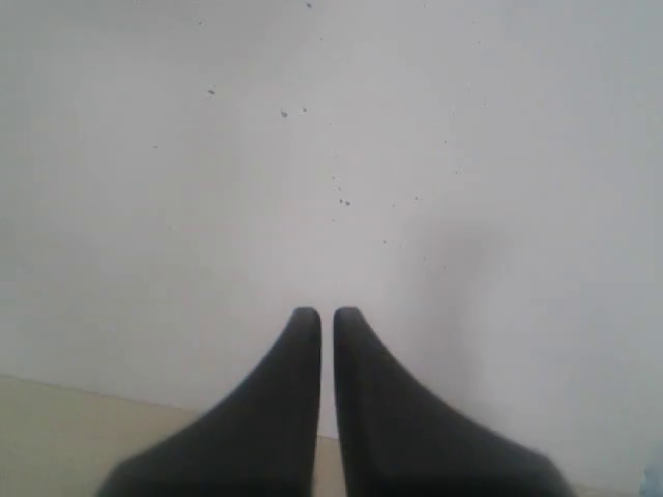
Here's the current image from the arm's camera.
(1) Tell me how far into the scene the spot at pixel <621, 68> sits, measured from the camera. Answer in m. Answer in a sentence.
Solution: Measured from the camera, the spot at pixel <621, 68> is 0.633 m away.
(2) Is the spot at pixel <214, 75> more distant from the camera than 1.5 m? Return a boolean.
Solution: false
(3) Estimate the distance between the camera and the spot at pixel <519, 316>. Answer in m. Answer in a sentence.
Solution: The spot at pixel <519, 316> appears at a camera distance of 0.676 m.
